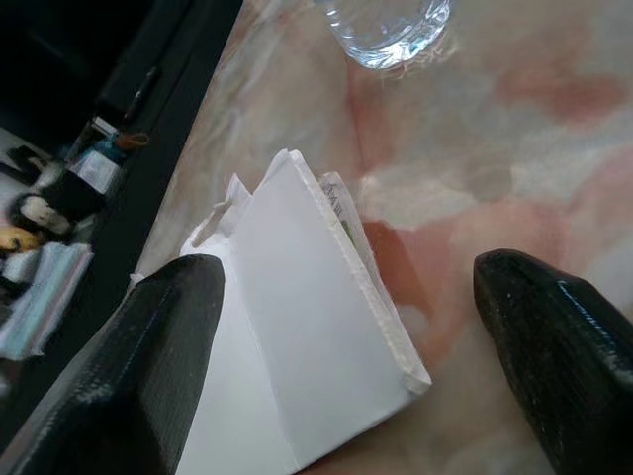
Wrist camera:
### How far is point (213, 155) located from point (223, 214) in meters? Answer in a sentence.
It's about 0.090 metres.

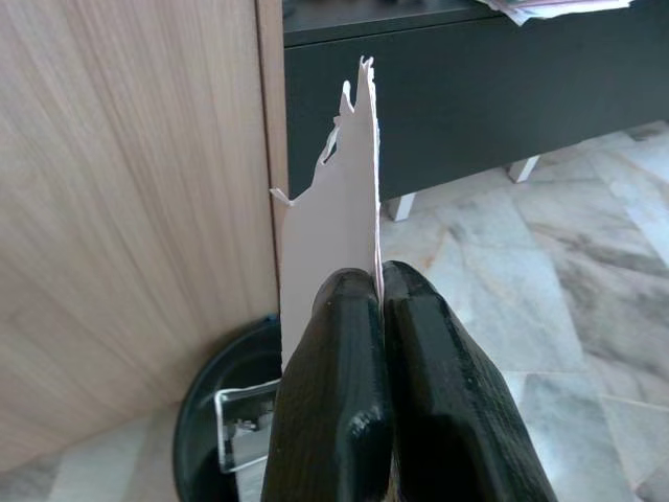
### How far is point (109, 170) located from point (264, 305) in meters? Answer in a sentence.
It's about 0.295 metres.

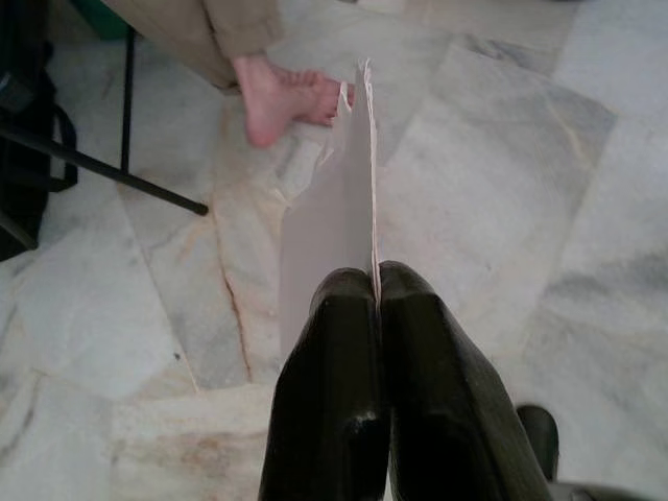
### How far is point (194, 308) located from the marble floor at (500, 167) in meters? Answer in a sentence.
It's about 0.616 metres.

